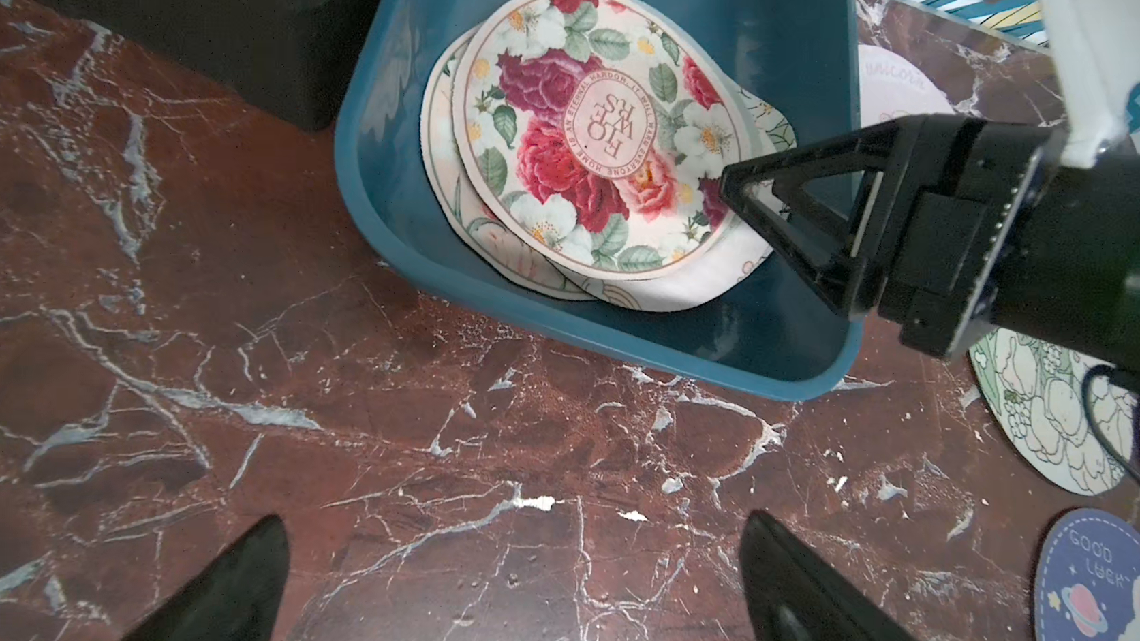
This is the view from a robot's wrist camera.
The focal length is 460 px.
**Before I do anything, I need to know how wide the rose-print coaster at [598, 124] is. Measure in centimetres.**
17.7

**I'd like the distance from the camera to the rose-print coaster at [598, 124]. Measure in centimetres.**
26.3

